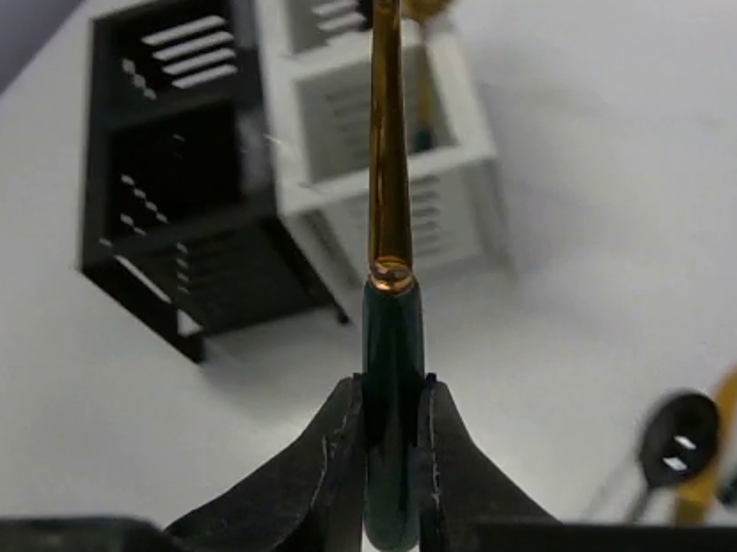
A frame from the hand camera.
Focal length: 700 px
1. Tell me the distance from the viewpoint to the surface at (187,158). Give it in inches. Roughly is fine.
17 in
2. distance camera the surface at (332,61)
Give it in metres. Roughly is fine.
0.38 m
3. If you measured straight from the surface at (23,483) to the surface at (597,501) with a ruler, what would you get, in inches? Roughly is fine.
14 in
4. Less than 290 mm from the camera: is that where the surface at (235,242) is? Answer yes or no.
no
